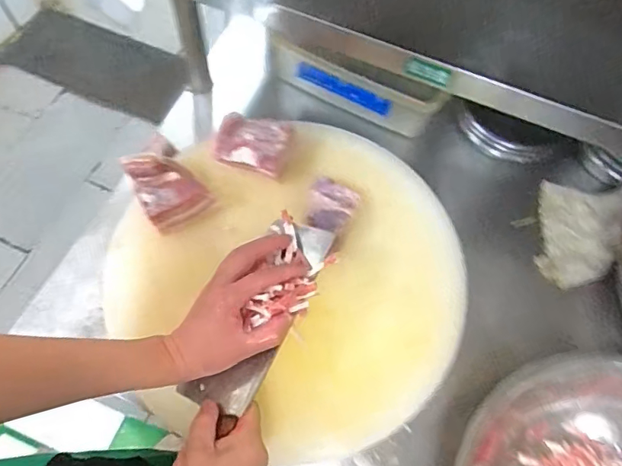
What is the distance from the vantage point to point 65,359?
0.435 metres

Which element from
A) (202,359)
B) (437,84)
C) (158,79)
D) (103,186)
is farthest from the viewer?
(158,79)

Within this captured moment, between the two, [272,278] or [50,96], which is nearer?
[272,278]

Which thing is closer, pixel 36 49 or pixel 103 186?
pixel 103 186

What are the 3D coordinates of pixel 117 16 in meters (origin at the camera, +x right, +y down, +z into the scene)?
(-0.777, -0.872, 1.957)

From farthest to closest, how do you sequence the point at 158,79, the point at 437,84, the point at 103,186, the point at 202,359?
the point at 158,79, the point at 103,186, the point at 437,84, the point at 202,359

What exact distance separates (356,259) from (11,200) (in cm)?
147.4

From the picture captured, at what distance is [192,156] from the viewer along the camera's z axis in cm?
67.8

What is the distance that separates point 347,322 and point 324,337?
0.119ft

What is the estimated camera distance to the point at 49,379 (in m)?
0.423

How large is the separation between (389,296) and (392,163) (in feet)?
0.594

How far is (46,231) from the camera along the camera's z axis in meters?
1.588

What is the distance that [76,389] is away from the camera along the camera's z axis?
1.439 feet

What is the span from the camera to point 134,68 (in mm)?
1836

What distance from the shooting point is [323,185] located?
26.02 inches

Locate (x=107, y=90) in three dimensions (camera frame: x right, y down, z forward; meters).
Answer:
(-0.758, -0.533, 1.815)

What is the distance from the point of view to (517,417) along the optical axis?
1.952 feet

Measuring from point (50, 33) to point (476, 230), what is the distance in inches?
70.48

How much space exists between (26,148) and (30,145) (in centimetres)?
2.0

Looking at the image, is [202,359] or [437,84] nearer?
[202,359]

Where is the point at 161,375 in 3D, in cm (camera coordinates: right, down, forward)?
(-14.5, 13.8, 47.2)

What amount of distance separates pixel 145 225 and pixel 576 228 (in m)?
0.624

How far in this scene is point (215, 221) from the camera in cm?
65.7
